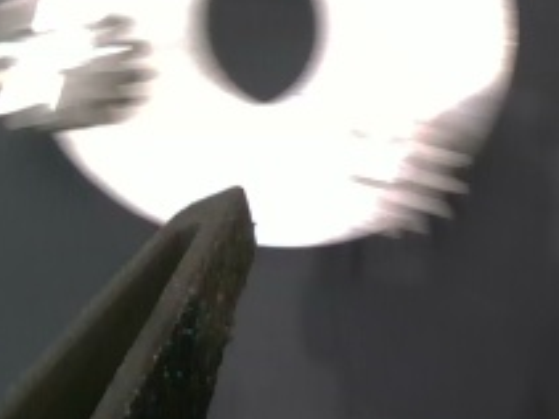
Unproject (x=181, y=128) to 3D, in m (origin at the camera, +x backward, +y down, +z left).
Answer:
(-0.287, -0.025, 0.028)

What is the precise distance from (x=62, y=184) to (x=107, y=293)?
206 millimetres

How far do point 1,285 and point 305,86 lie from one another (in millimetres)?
123

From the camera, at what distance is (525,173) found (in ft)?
0.895

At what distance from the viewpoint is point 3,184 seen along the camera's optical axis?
315 millimetres

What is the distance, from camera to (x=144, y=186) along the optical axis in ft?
0.957

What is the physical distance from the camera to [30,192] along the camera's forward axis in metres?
0.313

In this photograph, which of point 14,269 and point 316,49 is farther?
point 14,269

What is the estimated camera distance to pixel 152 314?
10.6 centimetres

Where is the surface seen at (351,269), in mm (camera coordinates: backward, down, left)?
(-290, 20, -24)

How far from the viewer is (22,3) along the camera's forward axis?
0.300m

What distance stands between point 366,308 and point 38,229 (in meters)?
0.111

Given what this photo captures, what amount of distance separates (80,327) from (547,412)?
0.215m

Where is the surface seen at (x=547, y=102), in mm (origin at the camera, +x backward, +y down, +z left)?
(-269, -35, -86)

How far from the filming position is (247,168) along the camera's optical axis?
282 millimetres

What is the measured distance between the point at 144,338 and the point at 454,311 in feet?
0.645

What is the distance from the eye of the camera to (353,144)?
0.272 meters

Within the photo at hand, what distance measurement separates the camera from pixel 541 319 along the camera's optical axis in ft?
0.906

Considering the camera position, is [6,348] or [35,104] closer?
[35,104]
